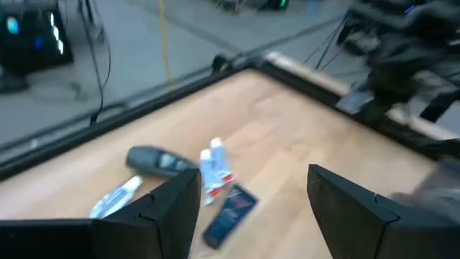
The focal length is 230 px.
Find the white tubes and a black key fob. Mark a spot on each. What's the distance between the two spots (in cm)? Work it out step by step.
White tubes: pixel (212, 169), depth ≈ 37.6 cm
Black key fob: pixel (162, 160), depth ≈ 35.4 cm
Offset across the image ≈ 7.7 cm
Depth offset = 37.6 − 35.4 = 2.2 cm
Total distance = √(offset across the image² + depth offset²) = √(7.7² + 2.2²) = 8.0 cm
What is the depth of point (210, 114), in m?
0.516
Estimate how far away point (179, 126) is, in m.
0.471
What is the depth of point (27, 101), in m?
1.670
